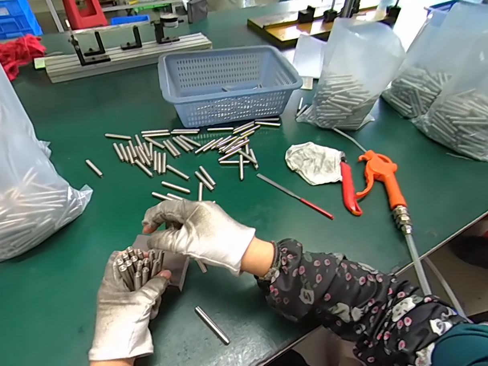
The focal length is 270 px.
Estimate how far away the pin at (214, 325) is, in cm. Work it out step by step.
Edges: (195, 307), (229, 344)
Actual size ≈ 6.3 cm
Apparent size = √((229 - 195)² + (344 - 307)²) = 50 px
Distance from the camera = focal length × actual size / apparent size = 270 × 6.3 / 50 = 34.0 cm
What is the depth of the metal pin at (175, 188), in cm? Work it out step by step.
Edges: (161, 182), (190, 192)
Actual size ≈ 5.6 cm
Apparent size = √((190 - 161)² + (192 - 182)²) = 31 px
Distance from the camera = focal length × actual size / apparent size = 270 × 5.6 / 31 = 48.8 cm
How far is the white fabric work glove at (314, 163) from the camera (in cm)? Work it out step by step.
Edges: (284, 155), (344, 155)
Actual size ≈ 11.8 cm
Apparent size = 344 - 284 = 60 px
Distance from the camera = focal length × actual size / apparent size = 270 × 11.8 / 60 = 53.1 cm
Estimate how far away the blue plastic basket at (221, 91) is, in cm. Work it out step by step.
Edges: (161, 92), (301, 79)
Actual size ≈ 34.4 cm
Apparent size = √((301 - 161)² + (92 - 79)²) = 141 px
Distance from the camera = focal length × actual size / apparent size = 270 × 34.4 / 141 = 65.9 cm
